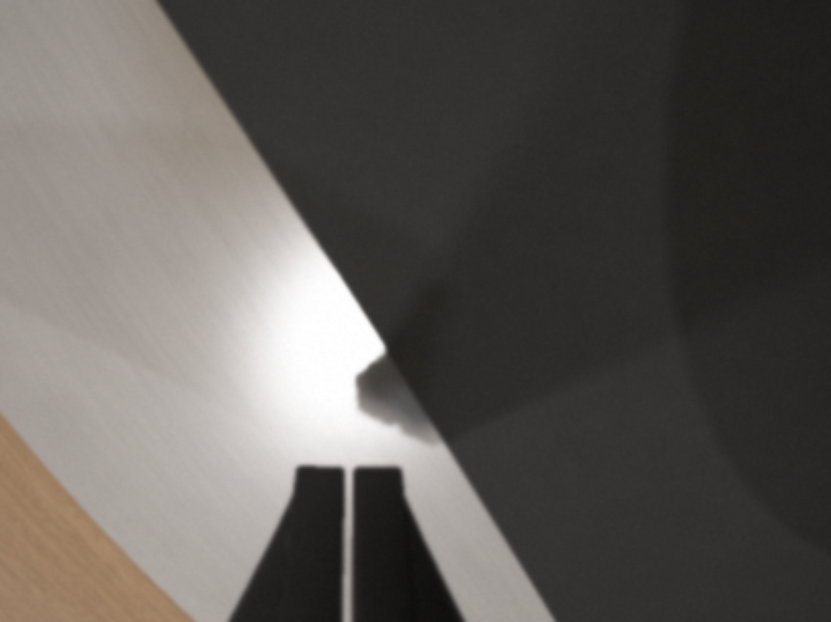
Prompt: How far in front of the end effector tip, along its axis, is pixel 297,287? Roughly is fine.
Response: 1 cm

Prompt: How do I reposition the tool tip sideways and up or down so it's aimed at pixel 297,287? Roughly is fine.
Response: 1 cm to the left and 3 cm up

